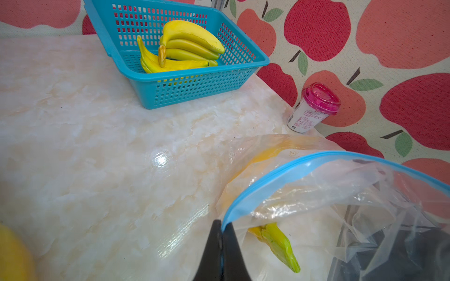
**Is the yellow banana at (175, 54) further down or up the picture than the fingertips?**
up

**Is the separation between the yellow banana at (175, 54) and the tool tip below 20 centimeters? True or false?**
false

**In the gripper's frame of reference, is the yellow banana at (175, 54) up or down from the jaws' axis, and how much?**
8.5 centimeters up

